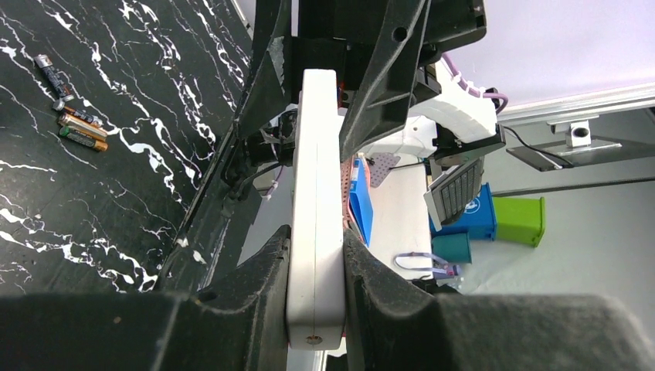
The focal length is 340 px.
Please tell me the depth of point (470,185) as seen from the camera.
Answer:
Looking through the camera, point (470,185) is about 36.8 in away.
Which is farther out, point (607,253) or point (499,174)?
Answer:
Of point (607,253) and point (499,174), the one sitting further away is point (499,174).
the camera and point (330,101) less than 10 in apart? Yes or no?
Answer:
yes
